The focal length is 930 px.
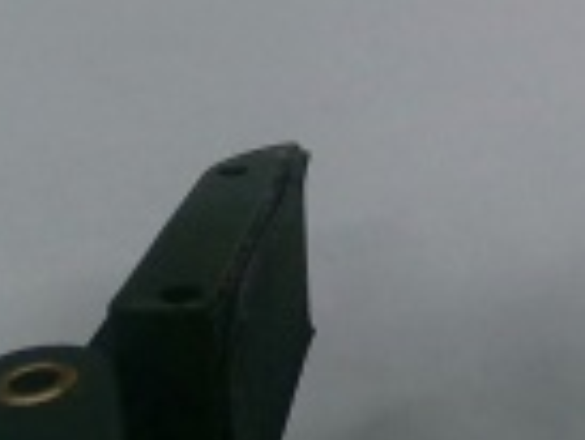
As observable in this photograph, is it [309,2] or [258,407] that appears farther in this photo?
[309,2]

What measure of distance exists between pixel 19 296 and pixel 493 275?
0.066 meters

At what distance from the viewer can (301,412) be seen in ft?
0.401

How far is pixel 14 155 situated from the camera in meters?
0.151

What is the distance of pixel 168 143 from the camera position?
5.90 inches

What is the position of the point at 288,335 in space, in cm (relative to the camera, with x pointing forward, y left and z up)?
(9.2, 0.0, -1.1)

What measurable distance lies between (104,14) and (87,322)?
0.202 feet

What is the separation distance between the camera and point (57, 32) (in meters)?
0.166

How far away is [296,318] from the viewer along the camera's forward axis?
96mm

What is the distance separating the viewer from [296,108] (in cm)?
15.2

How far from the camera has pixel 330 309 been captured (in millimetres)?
131

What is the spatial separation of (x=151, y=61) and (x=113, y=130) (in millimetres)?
16

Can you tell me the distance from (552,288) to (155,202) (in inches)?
2.36

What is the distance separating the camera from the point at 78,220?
0.143m

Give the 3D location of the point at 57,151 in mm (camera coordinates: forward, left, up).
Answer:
(151, 36, 11)

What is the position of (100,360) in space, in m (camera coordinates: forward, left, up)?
(0.073, 0.014, -0.010)

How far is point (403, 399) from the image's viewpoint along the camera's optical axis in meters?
0.122

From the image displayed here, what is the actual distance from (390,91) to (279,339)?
0.075m

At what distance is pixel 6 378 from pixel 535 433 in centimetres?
7.1

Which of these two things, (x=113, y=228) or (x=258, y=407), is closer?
(x=258, y=407)
